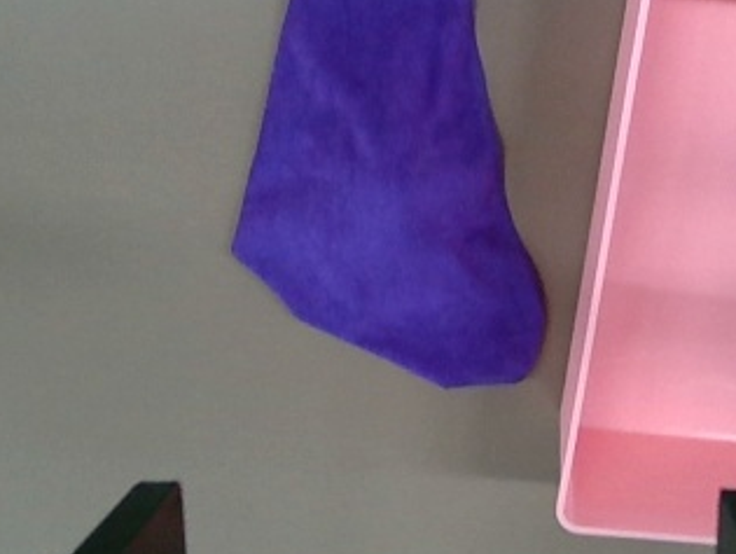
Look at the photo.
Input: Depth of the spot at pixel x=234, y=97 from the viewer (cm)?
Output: roughly 54.5 cm
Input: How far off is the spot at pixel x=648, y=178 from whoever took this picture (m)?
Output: roughly 0.528 m
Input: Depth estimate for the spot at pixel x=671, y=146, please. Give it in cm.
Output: roughly 51.9 cm
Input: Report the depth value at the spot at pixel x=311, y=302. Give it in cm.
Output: roughly 58.4 cm
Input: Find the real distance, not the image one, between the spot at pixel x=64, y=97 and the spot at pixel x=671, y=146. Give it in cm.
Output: roughly 36.1 cm
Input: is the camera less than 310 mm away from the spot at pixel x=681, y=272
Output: no
